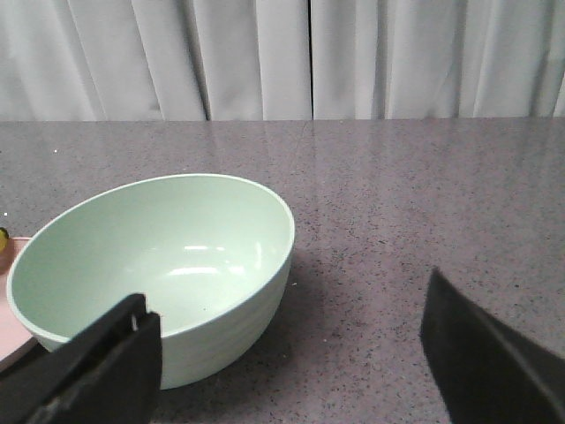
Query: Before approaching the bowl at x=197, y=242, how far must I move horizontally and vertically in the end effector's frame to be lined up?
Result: Shift 8.3 cm left and 11.0 cm down.
